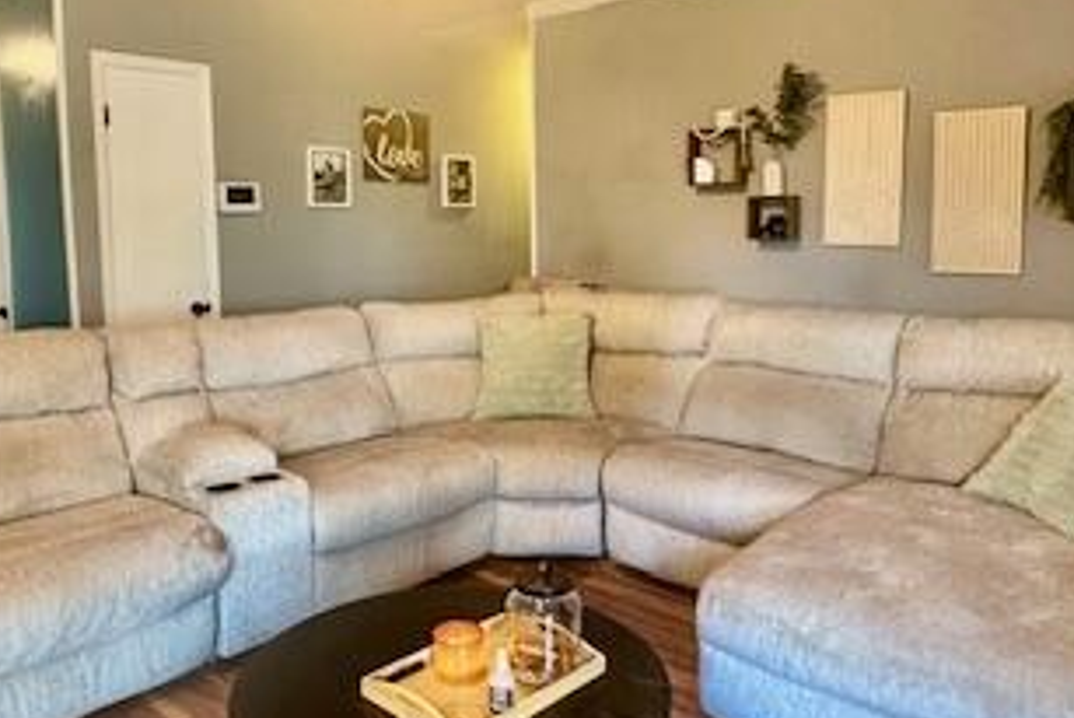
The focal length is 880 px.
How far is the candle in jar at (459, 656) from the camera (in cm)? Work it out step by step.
Endpoints: (459, 619), (459, 685)
True size ~ 13.3 cm
Size in the image = 685 - 619 = 66 px
Distance from the camera = focal length * true size / size in the image = 880 * 13.3 / 66 = 177.3 cm
